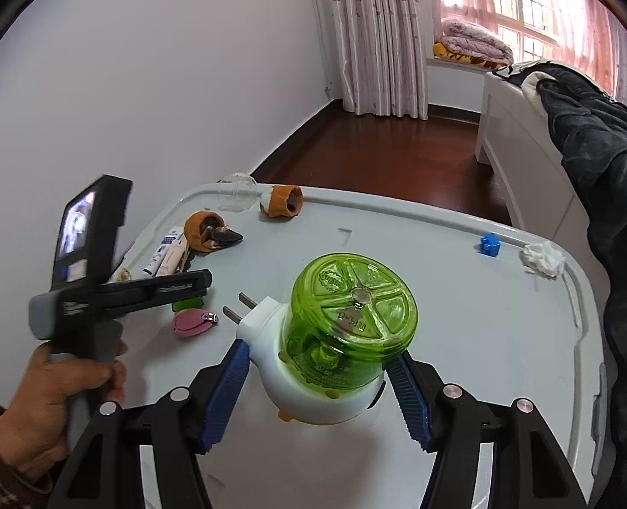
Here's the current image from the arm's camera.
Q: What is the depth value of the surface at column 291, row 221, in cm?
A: 33.3 cm
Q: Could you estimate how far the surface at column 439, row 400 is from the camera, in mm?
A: 67 mm
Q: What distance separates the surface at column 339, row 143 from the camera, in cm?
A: 138.8 cm
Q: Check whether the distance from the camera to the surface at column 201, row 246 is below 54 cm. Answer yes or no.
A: yes
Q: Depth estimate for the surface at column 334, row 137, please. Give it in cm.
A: 145.6 cm
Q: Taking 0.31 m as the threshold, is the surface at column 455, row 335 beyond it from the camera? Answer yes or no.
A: no
